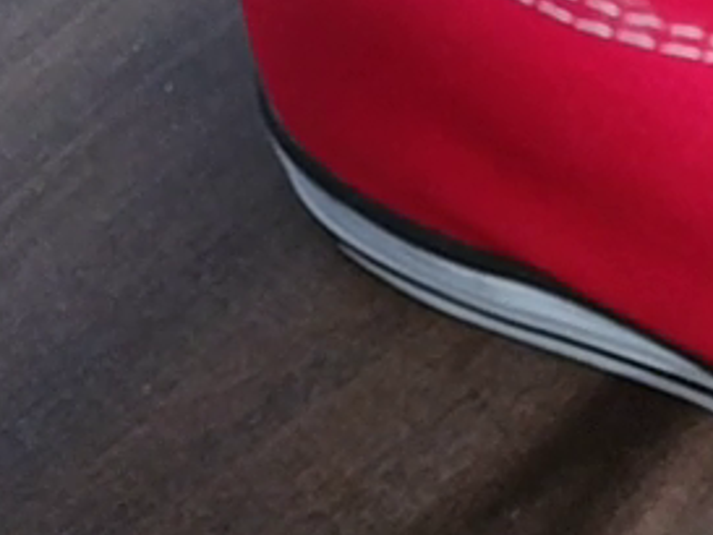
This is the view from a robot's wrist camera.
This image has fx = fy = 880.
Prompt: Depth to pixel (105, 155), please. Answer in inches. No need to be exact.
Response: Approx. 6 inches.

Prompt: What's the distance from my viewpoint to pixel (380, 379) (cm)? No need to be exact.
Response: Approx. 13 centimetres.

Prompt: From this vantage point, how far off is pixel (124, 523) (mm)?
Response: Approx. 131 millimetres.

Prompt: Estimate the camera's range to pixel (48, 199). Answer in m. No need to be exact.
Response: Approx. 0.16 metres.

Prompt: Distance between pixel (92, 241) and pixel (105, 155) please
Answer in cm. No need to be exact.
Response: Approx. 2 centimetres.

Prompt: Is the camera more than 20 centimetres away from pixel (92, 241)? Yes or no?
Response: No.

